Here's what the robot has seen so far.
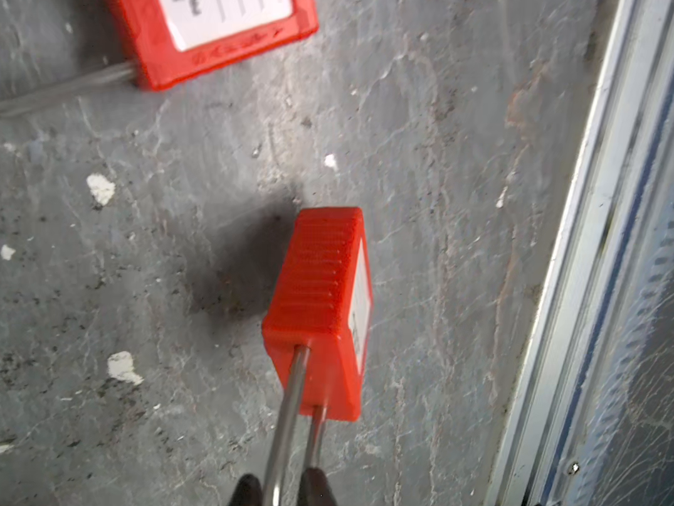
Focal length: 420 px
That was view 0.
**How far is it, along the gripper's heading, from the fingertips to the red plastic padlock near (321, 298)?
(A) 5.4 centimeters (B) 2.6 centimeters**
B

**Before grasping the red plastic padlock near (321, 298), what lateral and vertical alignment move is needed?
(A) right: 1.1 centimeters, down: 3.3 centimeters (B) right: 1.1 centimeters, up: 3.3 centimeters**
B

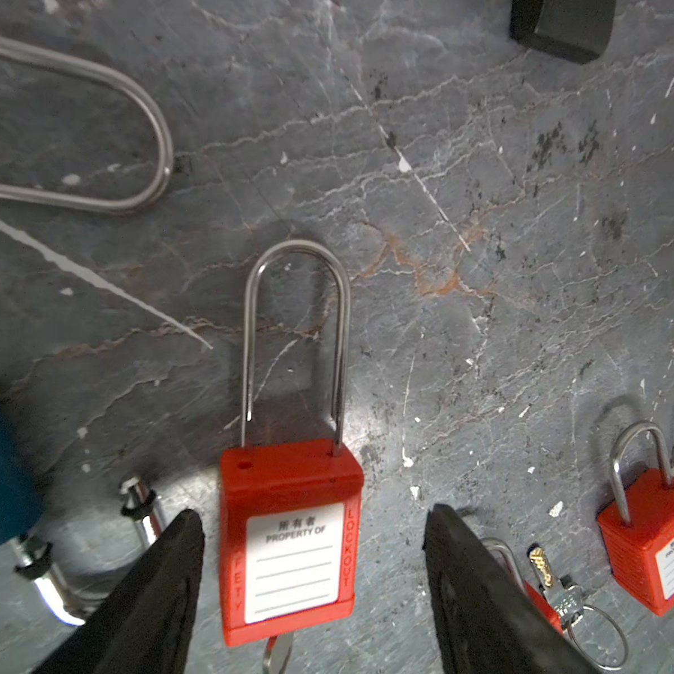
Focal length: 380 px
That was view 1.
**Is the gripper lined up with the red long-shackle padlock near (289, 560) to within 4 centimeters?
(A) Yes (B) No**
A

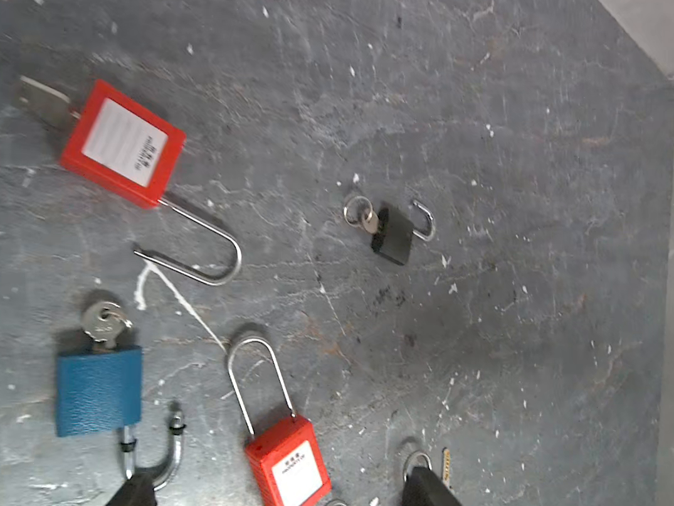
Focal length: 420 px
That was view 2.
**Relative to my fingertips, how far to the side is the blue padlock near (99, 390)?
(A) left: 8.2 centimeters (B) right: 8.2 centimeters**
A

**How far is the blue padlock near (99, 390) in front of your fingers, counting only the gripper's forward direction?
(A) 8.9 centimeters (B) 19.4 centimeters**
A

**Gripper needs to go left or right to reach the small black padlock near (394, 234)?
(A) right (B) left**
A

